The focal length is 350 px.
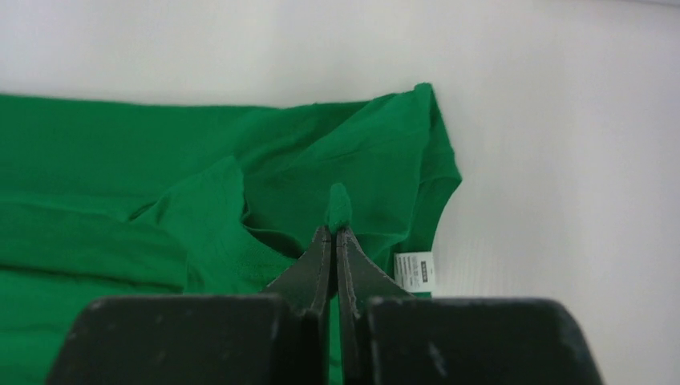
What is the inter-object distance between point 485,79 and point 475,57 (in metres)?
0.020

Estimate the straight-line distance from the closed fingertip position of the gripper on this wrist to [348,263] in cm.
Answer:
5.1

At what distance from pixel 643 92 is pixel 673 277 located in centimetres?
15.3

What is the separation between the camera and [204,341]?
1.24 inches

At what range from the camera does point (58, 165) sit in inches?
11.03

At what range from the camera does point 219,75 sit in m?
0.287

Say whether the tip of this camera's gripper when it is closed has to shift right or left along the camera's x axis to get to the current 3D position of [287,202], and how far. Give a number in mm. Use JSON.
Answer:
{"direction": "left", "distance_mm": 39}

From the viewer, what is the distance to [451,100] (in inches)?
11.30

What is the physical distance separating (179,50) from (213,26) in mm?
35

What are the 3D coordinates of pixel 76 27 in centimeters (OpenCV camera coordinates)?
(-22.2, -14.1, 29.1)

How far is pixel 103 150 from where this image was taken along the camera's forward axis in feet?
0.925

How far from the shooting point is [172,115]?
285mm

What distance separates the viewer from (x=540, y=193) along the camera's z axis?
0.923 ft

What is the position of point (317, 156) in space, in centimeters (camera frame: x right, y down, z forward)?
(-1.6, -2.9, 27.1)

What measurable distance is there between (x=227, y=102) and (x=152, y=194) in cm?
9.6

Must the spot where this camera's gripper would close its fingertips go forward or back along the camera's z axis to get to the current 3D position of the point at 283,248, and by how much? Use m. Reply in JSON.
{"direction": "forward", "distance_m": 0.121}

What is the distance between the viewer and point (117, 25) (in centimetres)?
29.1

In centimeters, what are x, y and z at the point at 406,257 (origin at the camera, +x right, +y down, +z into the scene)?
(5.4, 5.0, 27.4)

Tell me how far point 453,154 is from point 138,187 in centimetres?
25.7

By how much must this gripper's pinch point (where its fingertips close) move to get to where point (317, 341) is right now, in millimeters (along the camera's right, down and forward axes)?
(-2, 4, -100)

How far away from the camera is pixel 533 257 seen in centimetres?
27.7

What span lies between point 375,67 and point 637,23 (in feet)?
0.746
